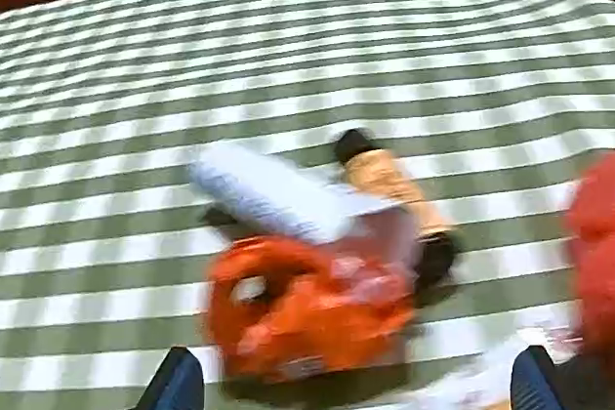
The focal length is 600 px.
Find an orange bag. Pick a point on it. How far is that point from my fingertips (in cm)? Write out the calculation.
Where the fingertips would meet: pixel (360, 366), depth ~ 13.1 cm
Orange bag: pixel (322, 311), depth ~ 16.9 cm
Ahead = object depth - fingertip depth = 16.9 - 13.1 = 3.8 cm
Right of the fingertips ~ -1.1 cm
Down from the fingertips ~ -0.6 cm
Distance = sqrt(ahead**2 + right**2 + down**2) = sqrt(3.8**2 + (-1.1)**2 + (-0.6)**2) = 4.0 cm
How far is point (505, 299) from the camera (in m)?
0.203
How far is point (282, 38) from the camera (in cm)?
38.0
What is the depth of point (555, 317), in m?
0.194
